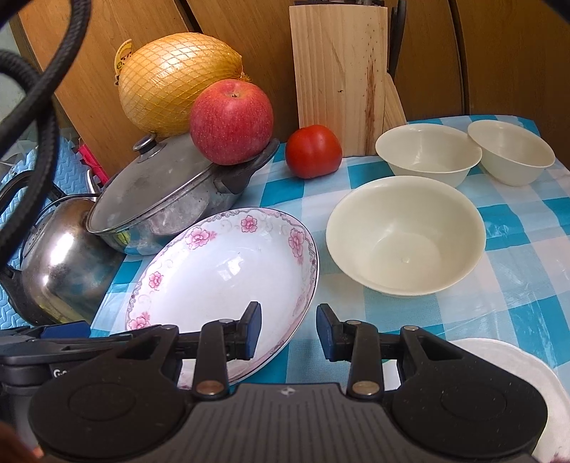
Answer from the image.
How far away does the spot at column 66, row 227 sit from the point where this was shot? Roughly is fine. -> 30 cm.
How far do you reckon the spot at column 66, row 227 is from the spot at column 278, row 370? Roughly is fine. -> It comes to 37 cm.
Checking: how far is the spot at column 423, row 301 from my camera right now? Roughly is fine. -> That's 18 cm.
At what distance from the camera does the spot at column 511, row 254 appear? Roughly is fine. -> Somewhere near 17 cm.
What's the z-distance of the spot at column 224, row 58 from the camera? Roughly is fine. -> That's 26 cm.
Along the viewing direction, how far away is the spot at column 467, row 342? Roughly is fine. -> That's 13 cm.
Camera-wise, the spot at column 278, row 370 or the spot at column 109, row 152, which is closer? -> The spot at column 278, row 370 is the nearer one.
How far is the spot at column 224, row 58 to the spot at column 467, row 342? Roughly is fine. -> That's roughly 37 cm.
